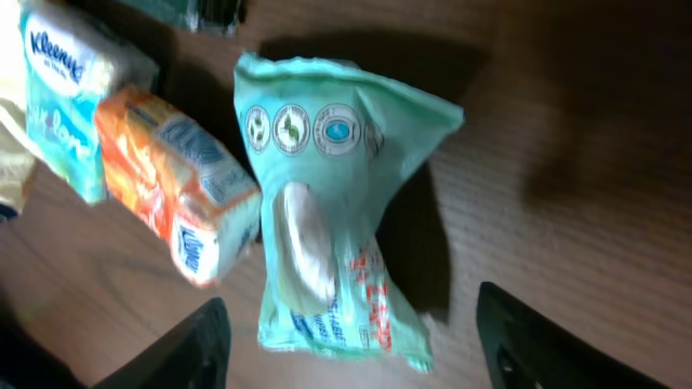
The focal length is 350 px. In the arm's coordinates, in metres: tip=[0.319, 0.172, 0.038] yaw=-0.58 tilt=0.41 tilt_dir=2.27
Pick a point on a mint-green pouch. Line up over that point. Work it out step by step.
Mint-green pouch: pixel (323, 205)
Spot straight below the gripper: (360, 293)
Error right in the picture: about -0.012 m
Error up in the picture: about 0.027 m
Picture right, in the arm's axes = (cos(yaw), sin(yaw)) = (cos(-0.58), sin(-0.58)) = (0.836, -0.548)
Picture up, in the arm's axes = (-sin(yaw), cos(yaw)) = (0.548, 0.836)
Move = error right * picture right + error up * picture up = -0.012 * (0.836, -0.548) + 0.027 * (0.548, 0.836) = (0.005, 0.029) m
New position = tip + move = (0.319, 0.172) + (0.005, 0.029) = (0.324, 0.201) m
Length of the move = sqrt(0.005^2 + 0.029^2) = 0.029 m
Lined up to begin with (within 0.02 m)? 0.029 >= 0.02, so no
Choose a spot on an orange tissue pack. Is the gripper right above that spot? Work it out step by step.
Orange tissue pack: pixel (177, 185)
Spot straight below the gripper: (360, 293)
Error right in the picture: about -0.068 m
Error up in the picture: about 0.027 m
Picture right, in the arm's axes = (cos(yaw), sin(yaw)) = (cos(-0.58), sin(-0.58)) = (0.836, -0.548)
Picture up, in the arm's axes = (-sin(yaw), cos(yaw)) = (0.548, 0.836)
Move = error right * picture right + error up * picture up = -0.068 * (0.836, -0.548) + 0.027 * (0.548, 0.836) = (-0.042, 0.060) m
New position = tip + move = (0.319, 0.172) + (-0.042, 0.060) = (0.277, 0.232) m
Length of the move = sqrt((-0.042)^2 + 0.060^2) = 0.073 m
Lined up (within 0.02 m)? 0.073 >= 0.02, so no
